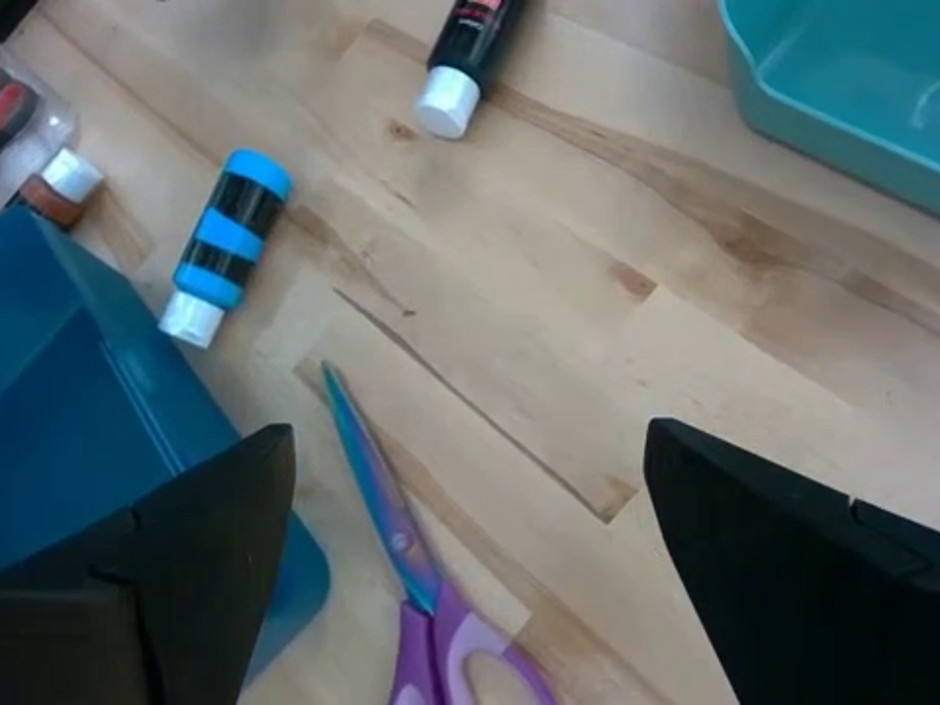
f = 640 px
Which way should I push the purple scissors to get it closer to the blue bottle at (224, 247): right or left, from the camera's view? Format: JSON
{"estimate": "left"}
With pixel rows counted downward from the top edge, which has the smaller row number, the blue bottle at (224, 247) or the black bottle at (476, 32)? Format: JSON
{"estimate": "the black bottle"}
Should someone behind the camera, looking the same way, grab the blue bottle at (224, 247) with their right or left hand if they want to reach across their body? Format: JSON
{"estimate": "right"}
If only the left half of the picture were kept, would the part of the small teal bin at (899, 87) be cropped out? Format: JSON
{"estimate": "yes"}
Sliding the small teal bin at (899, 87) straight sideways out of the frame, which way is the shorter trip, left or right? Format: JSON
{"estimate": "right"}
